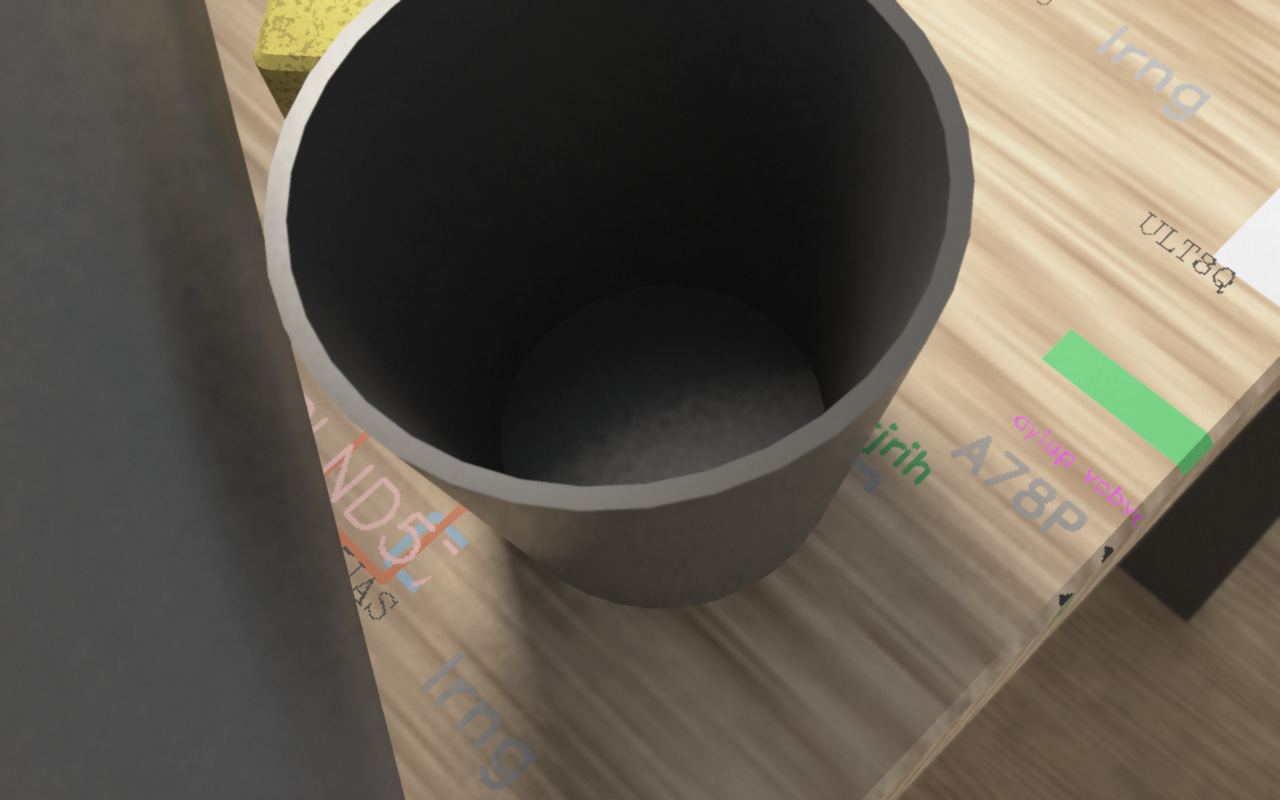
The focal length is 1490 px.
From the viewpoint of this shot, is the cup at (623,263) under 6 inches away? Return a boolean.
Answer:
False
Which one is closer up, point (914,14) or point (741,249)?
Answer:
point (741,249)
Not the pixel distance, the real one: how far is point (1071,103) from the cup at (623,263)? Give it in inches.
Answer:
3.8
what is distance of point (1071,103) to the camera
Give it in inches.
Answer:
11.5
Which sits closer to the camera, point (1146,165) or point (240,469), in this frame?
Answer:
point (240,469)
